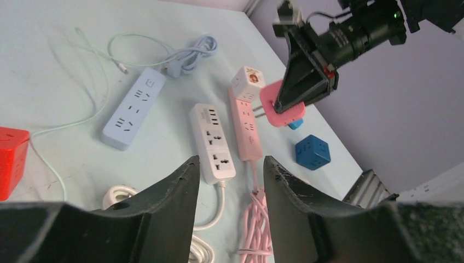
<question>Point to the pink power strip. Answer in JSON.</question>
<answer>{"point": [245, 123]}</answer>
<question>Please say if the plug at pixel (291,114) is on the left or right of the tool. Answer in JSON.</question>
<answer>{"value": "right"}</answer>
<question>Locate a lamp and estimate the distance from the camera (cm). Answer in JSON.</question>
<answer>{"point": null, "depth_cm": null}</answer>
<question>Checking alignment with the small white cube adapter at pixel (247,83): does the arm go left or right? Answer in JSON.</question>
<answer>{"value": "right"}</answer>
